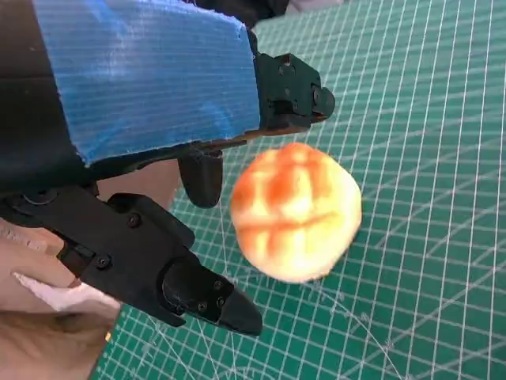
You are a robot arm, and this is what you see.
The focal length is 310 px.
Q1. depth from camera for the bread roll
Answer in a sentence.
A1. From where the picture was taken, the bread roll is about 6.1 inches away.

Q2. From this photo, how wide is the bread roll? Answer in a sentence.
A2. The real-world width of the bread roll is close to 2.8 inches.

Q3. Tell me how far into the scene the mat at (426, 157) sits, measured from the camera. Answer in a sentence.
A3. The camera is separated from the mat by 7.2 inches.

